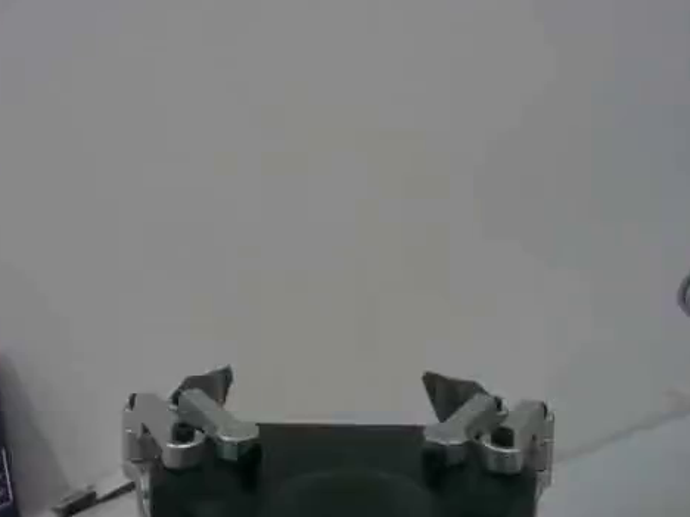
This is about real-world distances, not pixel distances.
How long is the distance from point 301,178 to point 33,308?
0.412 meters

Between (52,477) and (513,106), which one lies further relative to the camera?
(52,477)

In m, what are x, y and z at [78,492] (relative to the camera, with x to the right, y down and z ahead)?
(-0.368, 0.325, 0.640)

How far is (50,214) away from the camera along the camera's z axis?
61.7 cm

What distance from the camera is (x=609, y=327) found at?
2.020ft

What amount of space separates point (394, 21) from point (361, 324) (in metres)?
0.371

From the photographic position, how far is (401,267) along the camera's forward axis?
61.3 centimetres

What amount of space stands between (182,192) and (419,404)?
0.409 metres

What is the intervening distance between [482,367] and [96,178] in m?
0.553

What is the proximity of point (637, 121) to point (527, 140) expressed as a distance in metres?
0.125

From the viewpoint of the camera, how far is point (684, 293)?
382 mm

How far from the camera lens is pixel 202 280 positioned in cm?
62.1

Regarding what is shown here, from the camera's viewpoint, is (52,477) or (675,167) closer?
(675,167)

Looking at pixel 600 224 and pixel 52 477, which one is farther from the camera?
pixel 52 477

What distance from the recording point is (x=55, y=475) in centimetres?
66.2

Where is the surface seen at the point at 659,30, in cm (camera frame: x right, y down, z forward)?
(35.6, -26.0, 58.2)

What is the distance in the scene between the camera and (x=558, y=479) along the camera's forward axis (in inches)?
23.53

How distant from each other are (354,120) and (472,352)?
324mm

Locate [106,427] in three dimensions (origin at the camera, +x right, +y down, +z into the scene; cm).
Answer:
(-33.3, 23.7, 65.1)

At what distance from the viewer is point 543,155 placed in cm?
59.5

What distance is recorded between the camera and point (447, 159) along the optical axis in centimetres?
59.7
